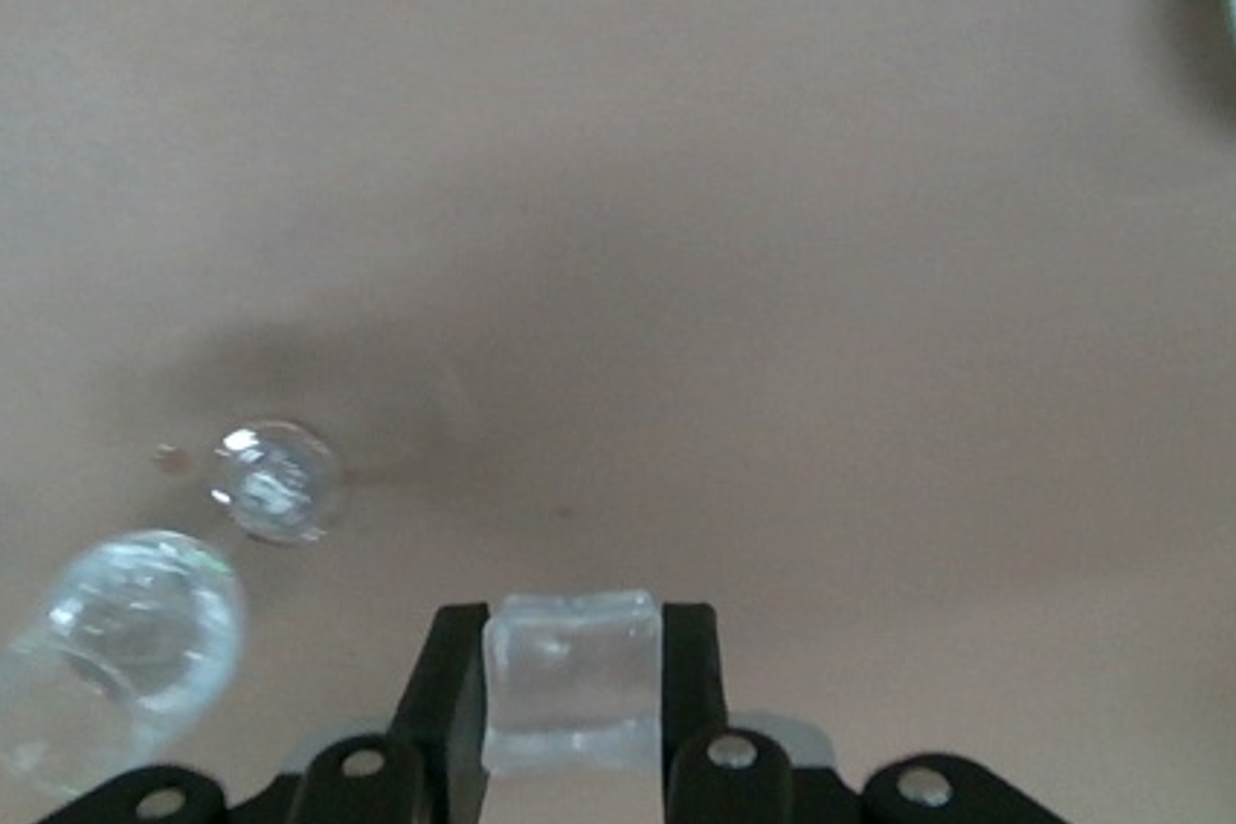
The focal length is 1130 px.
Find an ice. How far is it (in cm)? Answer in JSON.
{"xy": [573, 660], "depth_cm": 15.4}
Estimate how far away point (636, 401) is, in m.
0.555
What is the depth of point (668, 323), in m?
0.544
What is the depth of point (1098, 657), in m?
0.568
